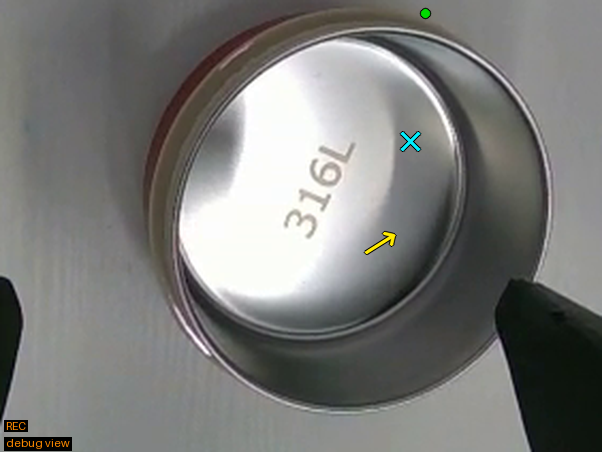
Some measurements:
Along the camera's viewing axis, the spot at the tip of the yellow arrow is 11 in out.
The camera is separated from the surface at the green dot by 11 in.
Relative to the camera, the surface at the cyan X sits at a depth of 11 in.
